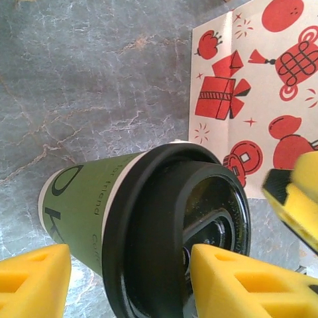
Please say distance from gripper finger tip until the takeout coffee near (x=136, y=225). Round it. Spell it out.

One centimetre.

Give the distance from the end effector fingertips to the paper bag near (x=262, y=79). Round it. Spell it out.

Twenty-three centimetres.

